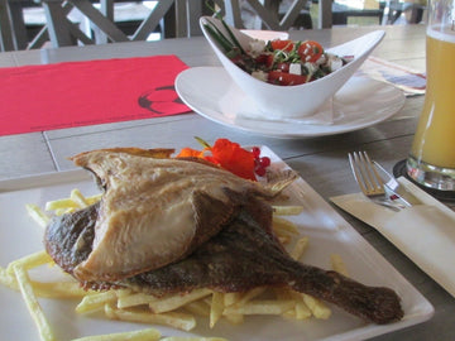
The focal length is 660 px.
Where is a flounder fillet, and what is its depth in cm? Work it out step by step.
Pixel: (191, 235)
Opposite edges: (57, 217), (398, 298)
Apparent size = √((398 - 57)² + (298 - 217)²) = 350 px
Physical size ≈ 27.3 cm
Depth = focal length · physical size / apparent size = 660 · 27.3 / 350 = 51.5 cm
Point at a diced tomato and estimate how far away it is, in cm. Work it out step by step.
Pixel: (286, 78)
Opposite edges: (268, 77), (306, 80)
Apparent size = √((306 - 268)² + (80 - 77)²) = 38 px
Physical size ≈ 4.6 cm
Depth = focal length · physical size / apparent size = 660 · 4.6 / 38 = 79.9 cm
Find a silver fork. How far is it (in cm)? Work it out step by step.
Pixel: (370, 179)
Opposite edges: (351, 153), (394, 210)
Apparent size = √((394 - 351)² + (210 - 153)²) = 71 px
Physical size ≈ 7.4 cm
Depth = focal length · physical size / apparent size = 660 · 7.4 / 71 = 68.8 cm
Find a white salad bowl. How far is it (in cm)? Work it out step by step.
Pixel: (292, 94)
Opposite edges: (229, 75), (350, 76)
Apparent size = √((350 - 229)² + (76 - 75)²) = 121 px
Physical size ≈ 13.9 cm
Depth = focal length · physical size / apparent size = 660 · 13.9 / 121 = 75.8 cm
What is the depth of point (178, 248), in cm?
50.6
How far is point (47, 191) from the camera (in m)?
0.640
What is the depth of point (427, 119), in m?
0.699
